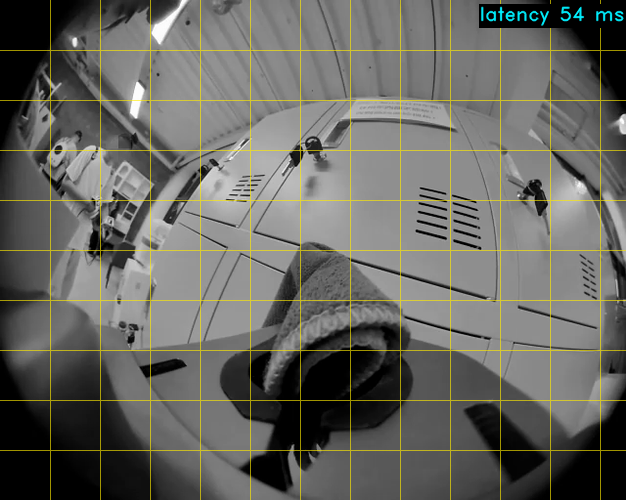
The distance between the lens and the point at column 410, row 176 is 14.3 cm.
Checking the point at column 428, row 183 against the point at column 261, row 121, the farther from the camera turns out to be the point at column 261, row 121.
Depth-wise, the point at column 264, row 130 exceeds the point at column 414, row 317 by 25.2 cm.
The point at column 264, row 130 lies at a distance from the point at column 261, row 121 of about 13.9 cm.
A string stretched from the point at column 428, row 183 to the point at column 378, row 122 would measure 17.3 cm.
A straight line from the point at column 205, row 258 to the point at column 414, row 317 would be 26.1 cm long.
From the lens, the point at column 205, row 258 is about 19.0 cm away.
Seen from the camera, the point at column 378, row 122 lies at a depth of 20.7 cm.
